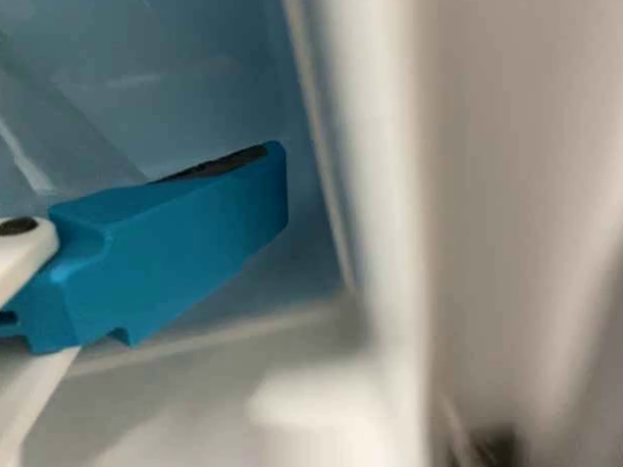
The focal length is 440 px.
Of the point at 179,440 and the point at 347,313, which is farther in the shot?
the point at 347,313

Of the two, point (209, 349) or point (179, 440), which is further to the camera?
point (209, 349)

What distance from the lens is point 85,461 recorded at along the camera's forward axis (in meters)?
0.134

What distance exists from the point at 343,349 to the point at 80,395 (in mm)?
92

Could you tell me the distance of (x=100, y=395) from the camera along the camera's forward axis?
0.493ft

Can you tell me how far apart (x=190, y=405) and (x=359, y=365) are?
0.182 ft

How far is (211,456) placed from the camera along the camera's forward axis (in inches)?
5.05

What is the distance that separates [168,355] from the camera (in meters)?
0.157

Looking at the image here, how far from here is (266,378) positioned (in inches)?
5.66

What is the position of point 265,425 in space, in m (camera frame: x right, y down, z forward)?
(-0.014, 0.057, 0.132)

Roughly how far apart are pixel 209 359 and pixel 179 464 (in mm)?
34

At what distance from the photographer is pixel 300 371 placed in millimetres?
143

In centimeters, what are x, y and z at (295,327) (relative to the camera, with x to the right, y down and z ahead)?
(-0.6, 3.3, 15.7)

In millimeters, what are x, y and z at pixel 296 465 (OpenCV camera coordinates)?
(-4, 64, 122)

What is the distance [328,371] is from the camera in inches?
5.57

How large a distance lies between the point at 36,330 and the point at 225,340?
3.73 inches

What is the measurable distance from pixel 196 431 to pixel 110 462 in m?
0.026

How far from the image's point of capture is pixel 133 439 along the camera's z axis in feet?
0.447

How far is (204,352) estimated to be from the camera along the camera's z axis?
156 mm

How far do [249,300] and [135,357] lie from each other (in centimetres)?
4.5
